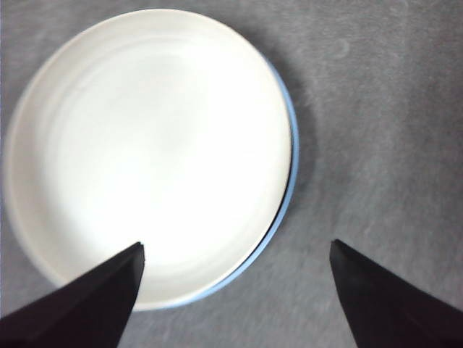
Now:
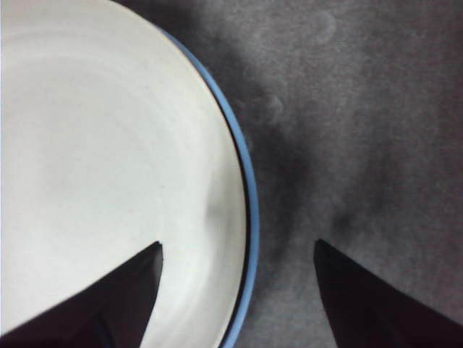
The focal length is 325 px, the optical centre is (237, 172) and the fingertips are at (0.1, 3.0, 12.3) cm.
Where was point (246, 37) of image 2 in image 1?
[292, 51]
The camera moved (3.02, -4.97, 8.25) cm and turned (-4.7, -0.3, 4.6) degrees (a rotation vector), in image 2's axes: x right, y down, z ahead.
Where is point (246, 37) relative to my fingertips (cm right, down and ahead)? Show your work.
Same point in image 1: (292, 51)
Lens distortion: small
Corrected for the turn = (292, 51) rotated by (4.7, 0.3, -4.6) degrees = (284, 15)
Parallax in x = 284 − 246 = 38 px
Pixels from centre = 284 − 237 = 47 px
Depth = (focal length × move right − pixels from centre × move ahead) / parallax = (325 × 3.02 − 47 × 8.25) / 38 = (981.5 − 387.75) / 38 = 593.75 / 38 = 15.6 cm
Right of the camera = (x − centre x) × depth / focal length = (246 − 237) × 15.6 / 325 = 0.4 cm
Down from the camera = (y − centre y) × depth / focal length = (37 − 172) × 15.6 / 325 = -6.5 cm
From the fingertips = (right, down, depth) − fingertips = (0.4, -6.5, 15.6) − (0.1, 3.0, 12.3) = (0.3, -9.5, 3.3) cm
If I closed now, would that point be between the fingertips? no
